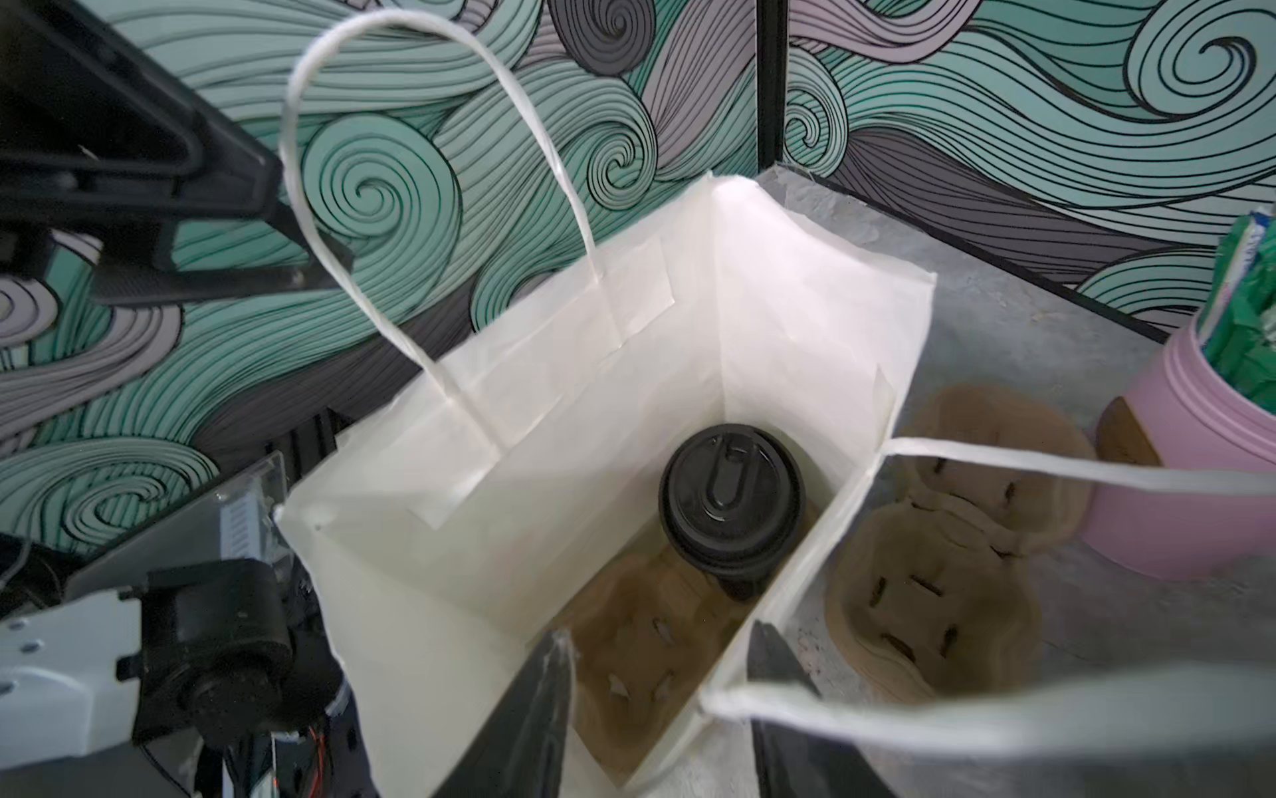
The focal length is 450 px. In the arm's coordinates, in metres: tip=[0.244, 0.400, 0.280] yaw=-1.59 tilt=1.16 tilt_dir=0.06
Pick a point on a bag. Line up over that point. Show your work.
Bag: pixel (485, 491)
Going straight down, the gripper lands at: (723, 743)
Error right in the picture ~ -0.094 m
Error up in the picture ~ 0.081 m
Picture right, in the arm's axes = (cos(yaw), sin(yaw)) = (cos(-1.59), sin(-1.59)) = (-0.019, -1.000)
Picture up, in the arm's axes = (-sin(yaw), cos(yaw)) = (1.000, -0.019)
Move = error right * picture right + error up * picture up = -0.094 * (-0.019, -1.000) + 0.081 * (1.000, -0.019) = (0.083, 0.092) m
New position = tip + move = (0.244, 0.400) + (0.083, 0.092) = (0.327, 0.492) m
Distance to move = sqrt(0.083**2 + 0.092**2) = 0.124 m
Lined up already (within 0.02 m)? 0.124 >= 0.02, so no
